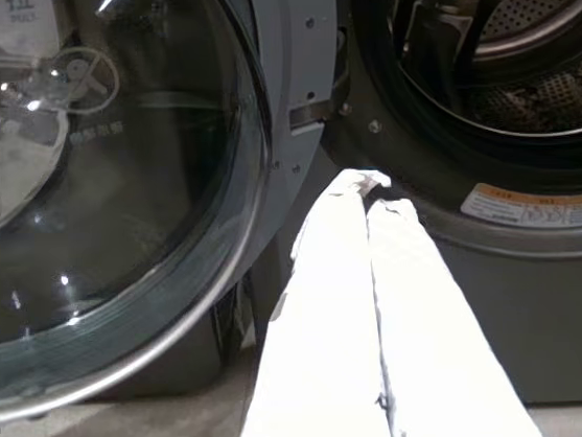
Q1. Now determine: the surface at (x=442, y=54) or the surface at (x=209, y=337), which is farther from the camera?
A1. the surface at (x=442, y=54)

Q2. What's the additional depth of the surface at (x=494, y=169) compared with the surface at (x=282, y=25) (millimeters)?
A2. approximately 193 mm

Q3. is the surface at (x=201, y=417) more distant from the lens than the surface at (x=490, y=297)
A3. yes

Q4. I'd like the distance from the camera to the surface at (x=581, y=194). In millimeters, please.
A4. approximately 711 mm

